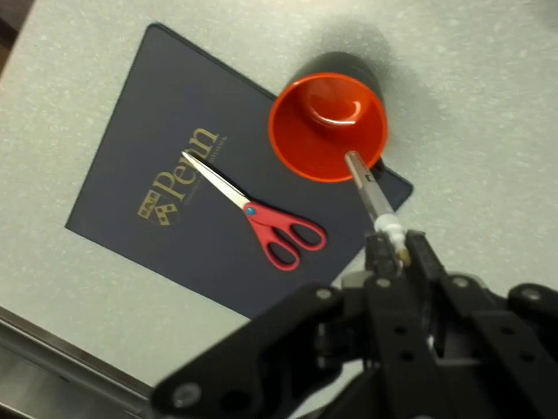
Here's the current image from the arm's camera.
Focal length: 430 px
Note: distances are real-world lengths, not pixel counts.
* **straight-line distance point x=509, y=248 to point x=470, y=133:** 6 inches
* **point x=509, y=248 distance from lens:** 18 inches
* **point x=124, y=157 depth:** 18 inches
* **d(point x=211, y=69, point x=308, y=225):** 7 inches
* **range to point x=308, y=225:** 18 inches
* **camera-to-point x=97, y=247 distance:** 23 inches
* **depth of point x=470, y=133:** 15 inches
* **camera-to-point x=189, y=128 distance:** 17 inches
